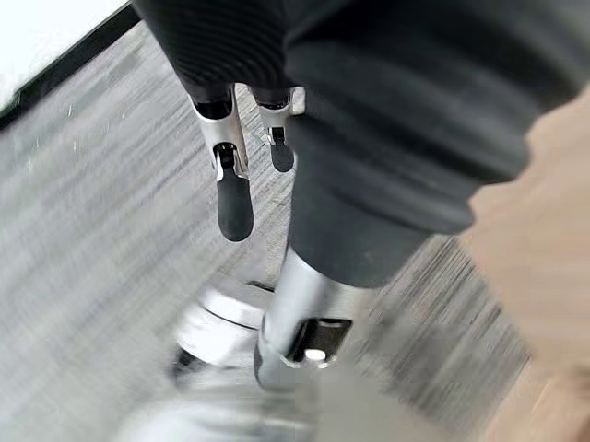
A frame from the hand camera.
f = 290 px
What's the depth to pixel (x=464, y=297)? (Unit: m) 0.628
Using depth, how far is pixel (x=507, y=290) from pixel (x=177, y=54)? (Unit: m) 0.635
Depth of pixel (x=5, y=343) from the viewer? (Unit: m) 0.534
Does the gap between the lens and pixel (x=469, y=190) exceed 0.09 m? Nope
Does pixel (x=200, y=48) lie farther from the camera than pixel (x=507, y=290)? Nope
